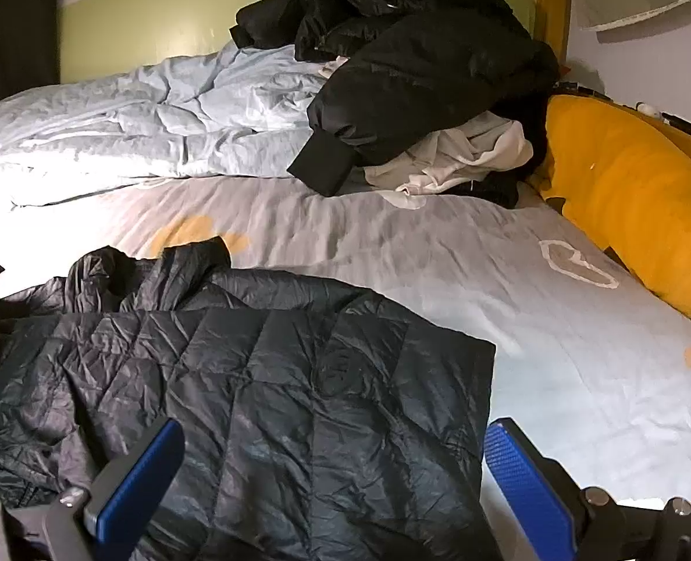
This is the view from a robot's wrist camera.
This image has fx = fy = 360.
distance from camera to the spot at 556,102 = 23.7 inches.
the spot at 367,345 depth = 9.1 inches.
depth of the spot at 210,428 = 7.0 inches.
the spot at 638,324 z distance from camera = 12.4 inches.
